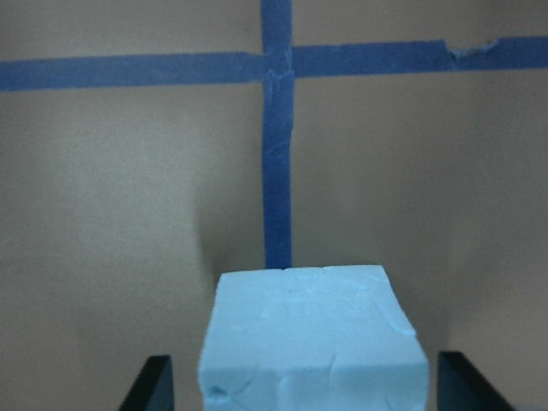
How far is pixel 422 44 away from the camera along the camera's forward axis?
14.3 centimetres

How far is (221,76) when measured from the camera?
0.148m

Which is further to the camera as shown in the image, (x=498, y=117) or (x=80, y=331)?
(x=80, y=331)

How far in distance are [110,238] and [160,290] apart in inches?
1.09

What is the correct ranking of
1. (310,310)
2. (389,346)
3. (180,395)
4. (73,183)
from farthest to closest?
1. (180,395)
2. (73,183)
3. (310,310)
4. (389,346)

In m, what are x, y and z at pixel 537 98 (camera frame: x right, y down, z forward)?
(0.087, -0.035, 0.147)

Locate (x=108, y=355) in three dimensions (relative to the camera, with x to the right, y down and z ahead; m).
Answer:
(-0.068, 0.062, 0.182)

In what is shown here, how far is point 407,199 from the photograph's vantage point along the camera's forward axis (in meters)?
0.159

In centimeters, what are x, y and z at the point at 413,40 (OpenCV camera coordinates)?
(4.5, -5.3, 14.3)

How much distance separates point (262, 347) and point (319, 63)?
3.57 inches

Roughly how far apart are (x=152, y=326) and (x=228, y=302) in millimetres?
48

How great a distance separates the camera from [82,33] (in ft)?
0.477

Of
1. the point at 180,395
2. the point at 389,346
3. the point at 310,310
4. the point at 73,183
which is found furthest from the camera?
the point at 180,395

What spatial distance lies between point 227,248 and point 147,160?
44mm

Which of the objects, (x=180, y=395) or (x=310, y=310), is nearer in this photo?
(x=310, y=310)

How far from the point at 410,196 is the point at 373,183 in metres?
0.014

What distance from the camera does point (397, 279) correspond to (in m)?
0.168

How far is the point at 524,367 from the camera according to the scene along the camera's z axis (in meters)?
0.177

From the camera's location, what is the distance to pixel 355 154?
0.506ft

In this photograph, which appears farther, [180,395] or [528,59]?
[180,395]

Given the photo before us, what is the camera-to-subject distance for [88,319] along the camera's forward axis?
0.178 meters

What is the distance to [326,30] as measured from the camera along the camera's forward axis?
0.468ft

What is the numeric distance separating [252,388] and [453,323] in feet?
0.312
